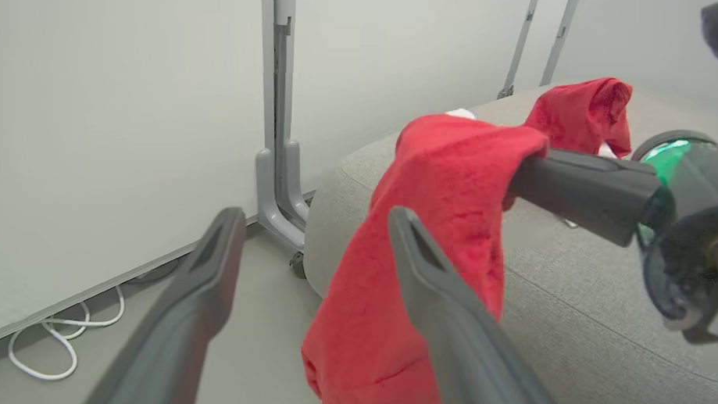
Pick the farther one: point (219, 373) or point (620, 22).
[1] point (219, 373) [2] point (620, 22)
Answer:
2
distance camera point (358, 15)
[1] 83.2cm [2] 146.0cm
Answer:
1
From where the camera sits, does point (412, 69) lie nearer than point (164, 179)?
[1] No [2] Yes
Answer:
1
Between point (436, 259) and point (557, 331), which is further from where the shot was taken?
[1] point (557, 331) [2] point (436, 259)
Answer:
1
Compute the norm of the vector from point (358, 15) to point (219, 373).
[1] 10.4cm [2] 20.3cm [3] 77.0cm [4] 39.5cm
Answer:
3
